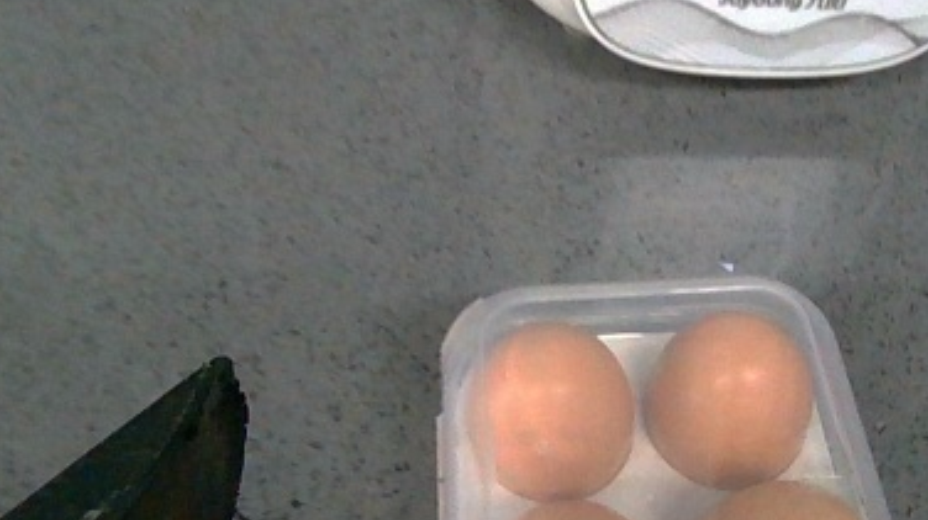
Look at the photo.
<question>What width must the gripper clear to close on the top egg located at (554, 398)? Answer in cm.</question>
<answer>4 cm.</answer>
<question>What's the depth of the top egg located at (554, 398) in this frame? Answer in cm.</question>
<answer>23 cm.</answer>
